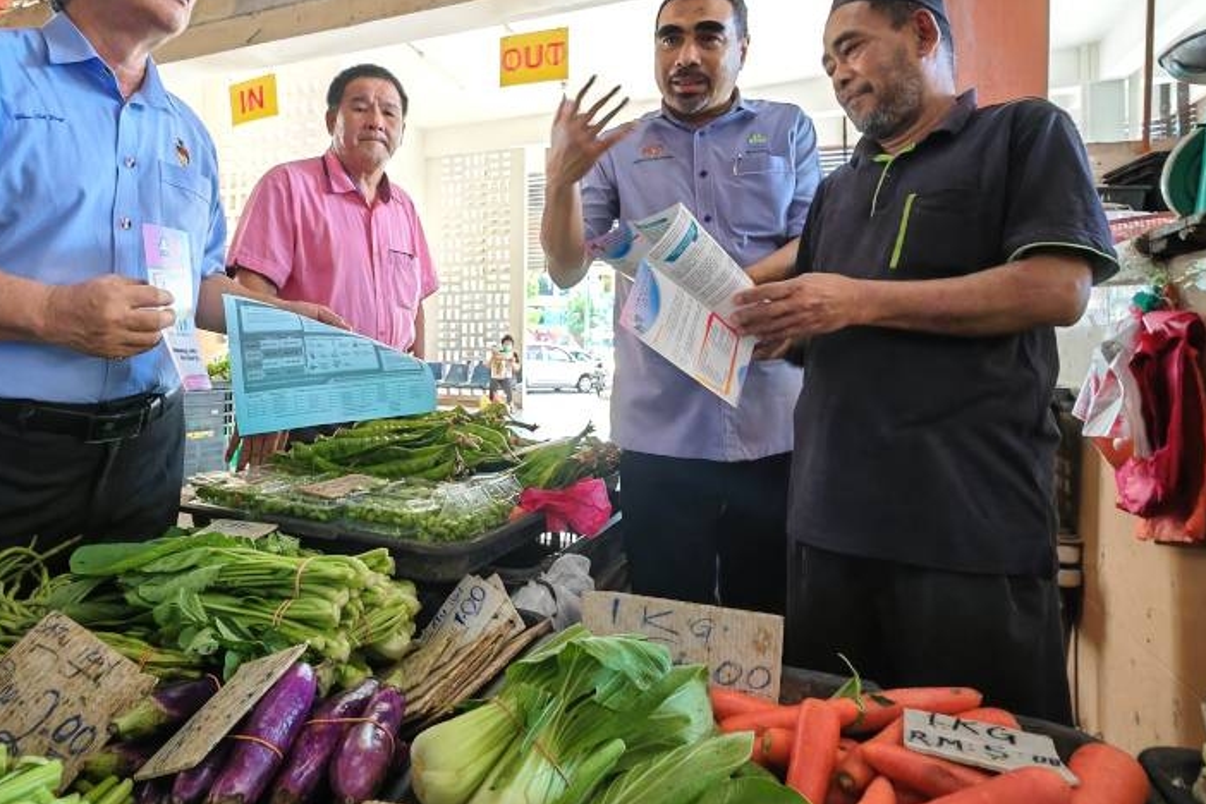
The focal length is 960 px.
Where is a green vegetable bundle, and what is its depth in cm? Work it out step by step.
Location: (243, 598)
Edges: (60, 584), (414, 612)
Size in the image = sqrt((414 - 60)**2 + (612 - 584)**2) = 355 px
Real size ~ 35.3 cm
Depth = focal length * real size / size in the image = 960 * 35.3 / 355 = 95.5 cm
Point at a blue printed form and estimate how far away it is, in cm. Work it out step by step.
Location: (315, 373)
Edges: (227, 353), (435, 397)
Size in the image = sqrt((435 - 227)**2 + (397 - 353)**2) = 213 px
Real size ~ 27.7 cm
Depth = focal length * real size / size in the image = 960 * 27.7 / 213 = 124.8 cm
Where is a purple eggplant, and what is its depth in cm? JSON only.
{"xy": [255, 755], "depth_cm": 70.7}
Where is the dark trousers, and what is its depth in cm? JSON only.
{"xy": [19, 488], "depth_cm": 108.0}
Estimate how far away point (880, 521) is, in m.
1.08
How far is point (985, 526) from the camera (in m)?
1.04
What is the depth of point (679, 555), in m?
1.47
